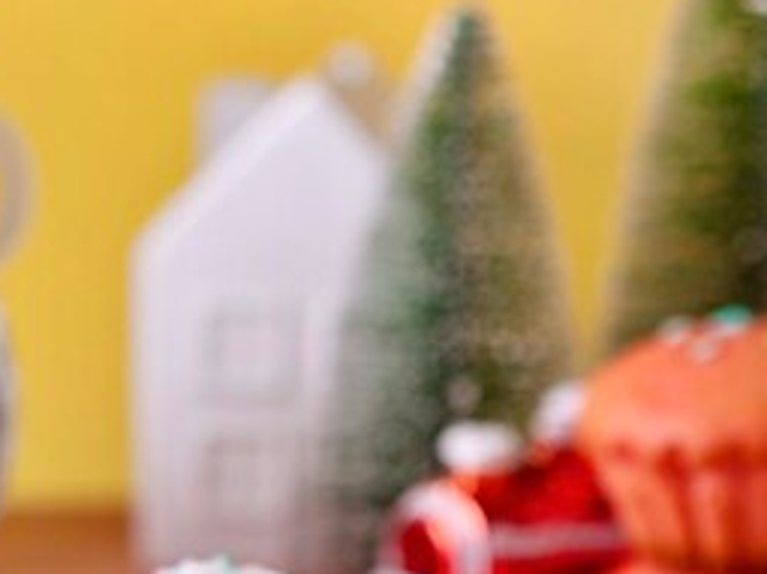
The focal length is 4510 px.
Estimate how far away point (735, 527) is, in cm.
92.7
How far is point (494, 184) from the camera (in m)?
1.022
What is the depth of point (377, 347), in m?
1.027
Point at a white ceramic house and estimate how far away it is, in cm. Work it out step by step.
Location: (251, 329)
Edge pixels: (209, 551), (305, 76)
Size in pixels = √((305 - 209)² + (551 - 76)²) = 485 px
Actual size ≈ 11.5 cm
Depth = focal length × actual size / size in pixels = 4510 × 11.5 / 485 = 106.9 cm
